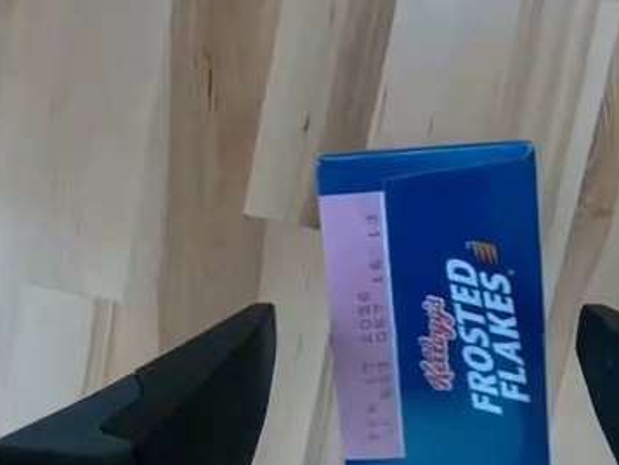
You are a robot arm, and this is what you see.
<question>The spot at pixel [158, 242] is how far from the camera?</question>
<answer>roughly 244 mm</answer>
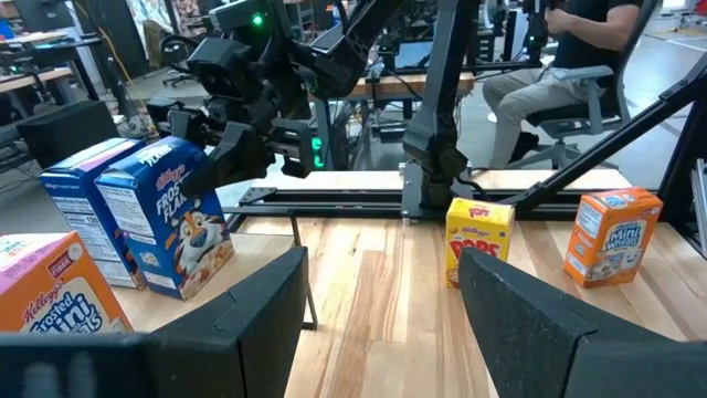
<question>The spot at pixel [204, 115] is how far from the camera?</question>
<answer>roughly 349 mm</answer>
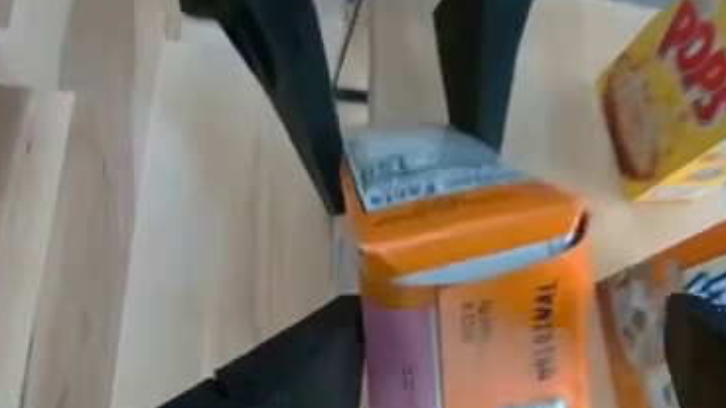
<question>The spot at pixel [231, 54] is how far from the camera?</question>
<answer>roughly 463 mm</answer>
